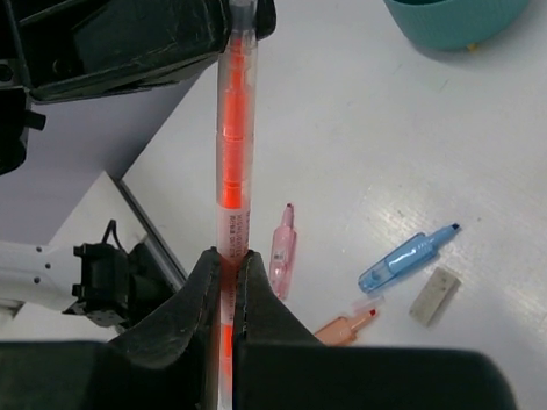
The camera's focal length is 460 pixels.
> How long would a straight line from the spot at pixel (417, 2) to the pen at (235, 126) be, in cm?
approx 46.8 cm
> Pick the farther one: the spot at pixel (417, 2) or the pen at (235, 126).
The spot at pixel (417, 2).
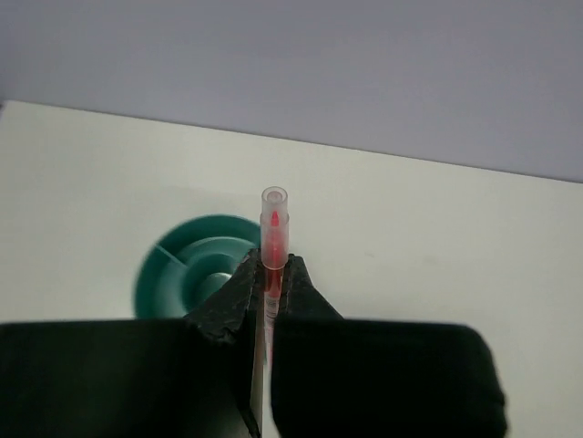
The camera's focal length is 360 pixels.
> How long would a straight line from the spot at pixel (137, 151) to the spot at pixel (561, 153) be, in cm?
approx 54.9 cm
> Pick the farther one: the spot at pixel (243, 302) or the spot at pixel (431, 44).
The spot at pixel (431, 44).
